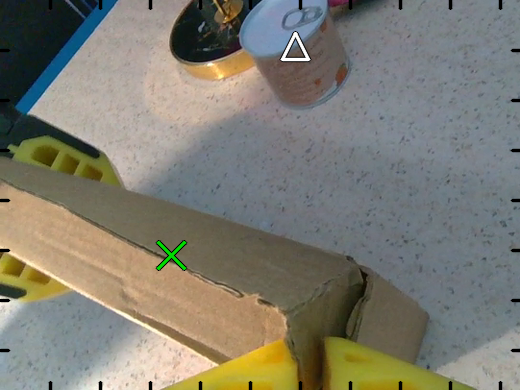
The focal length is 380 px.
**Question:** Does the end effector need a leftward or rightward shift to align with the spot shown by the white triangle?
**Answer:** left

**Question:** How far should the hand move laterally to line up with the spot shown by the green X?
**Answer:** left: 4.1 cm

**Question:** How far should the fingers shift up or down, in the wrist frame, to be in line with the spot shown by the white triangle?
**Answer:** up: 6.4 cm

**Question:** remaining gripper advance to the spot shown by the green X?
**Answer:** 2.5 cm

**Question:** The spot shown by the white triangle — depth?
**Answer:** 27.4 cm

